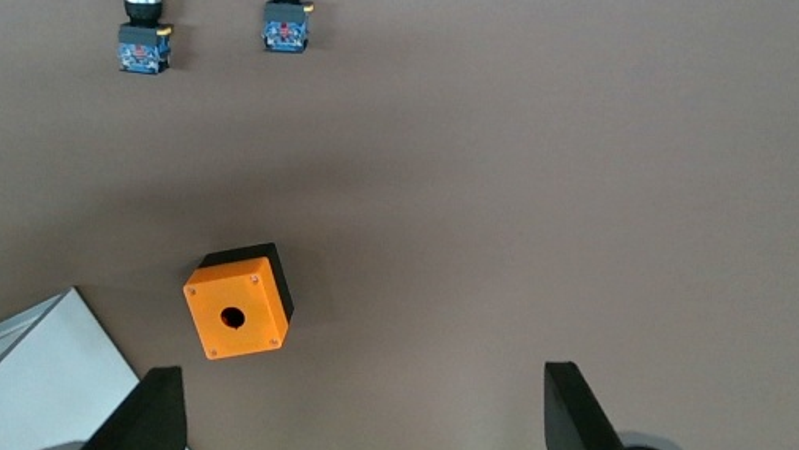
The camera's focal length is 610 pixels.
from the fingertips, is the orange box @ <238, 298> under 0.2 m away no
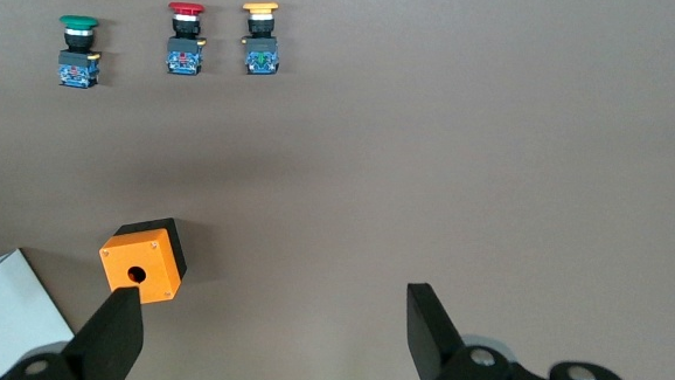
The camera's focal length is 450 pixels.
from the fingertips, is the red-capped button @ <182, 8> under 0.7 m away yes
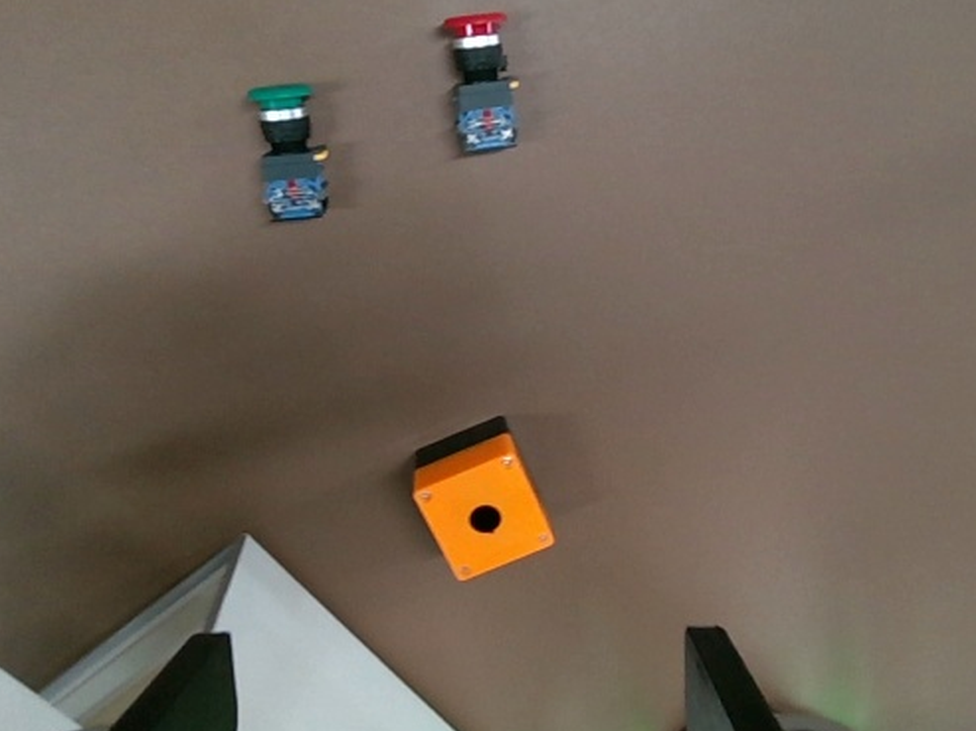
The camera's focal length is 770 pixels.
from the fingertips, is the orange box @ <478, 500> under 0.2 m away no
